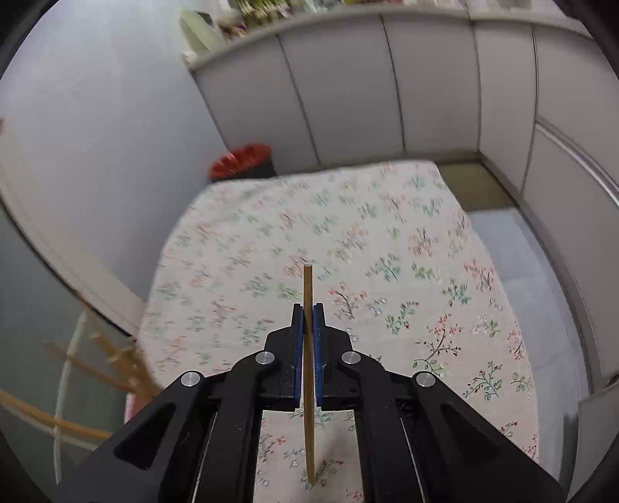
What's the depth to the surface at (330, 65)? I need it in cm. -> 68.9 cm.
What distance separates the surface at (200, 278) from the surface at (490, 224)? I need it in cm. -> 90.8 cm.
Need depth of the surface at (447, 209) from the camera. I need it in cm. -> 36.1 cm.
Let me know the depth of the surface at (490, 224). I need it in cm. -> 67.5 cm.
depth of the surface at (120, 213)
I need it in cm. -> 46.1 cm.
